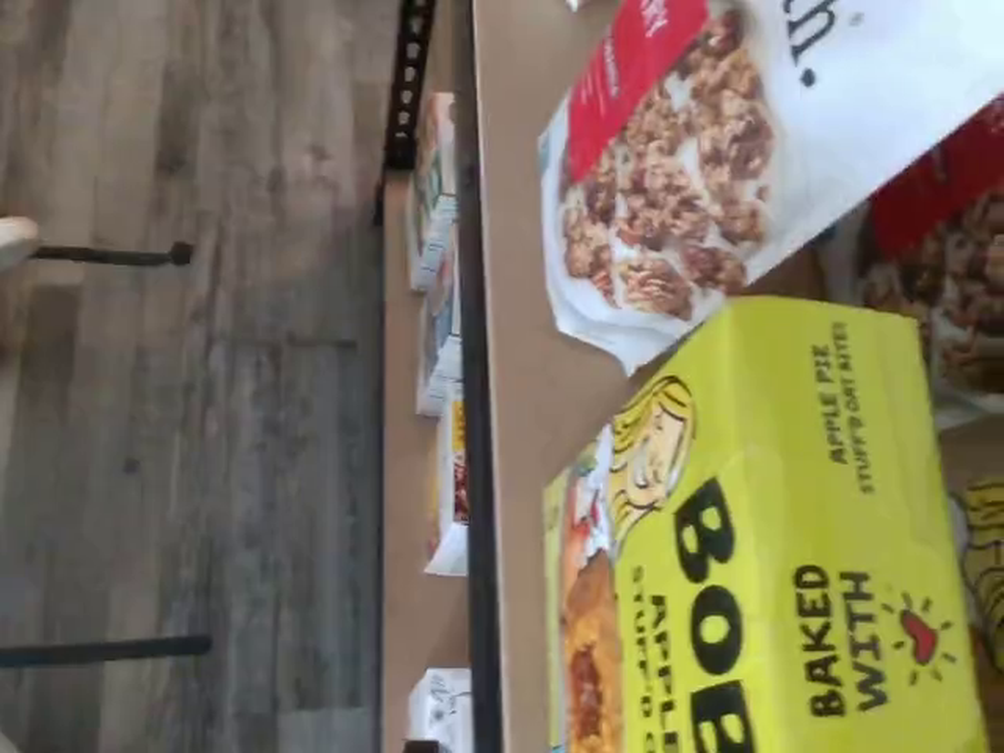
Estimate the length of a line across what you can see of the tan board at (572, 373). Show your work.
True span: about 5.3 cm
Edge pixels: (489, 377), (621, 371)
Span in the image = sqrt((621 - 489)^2 + (377 - 371)^2) = 132 px
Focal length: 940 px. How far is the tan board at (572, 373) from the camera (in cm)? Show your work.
Depth = focal length * true span / span in the image = 940 * 5.3 / 132 = 37.7 cm
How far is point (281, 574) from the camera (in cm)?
101.9
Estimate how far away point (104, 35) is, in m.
1.267
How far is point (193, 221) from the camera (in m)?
1.174
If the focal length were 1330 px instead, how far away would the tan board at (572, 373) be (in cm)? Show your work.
Depth = focal length * true span / span in the image = 1330 * 5.3 / 132 = 53.4 cm
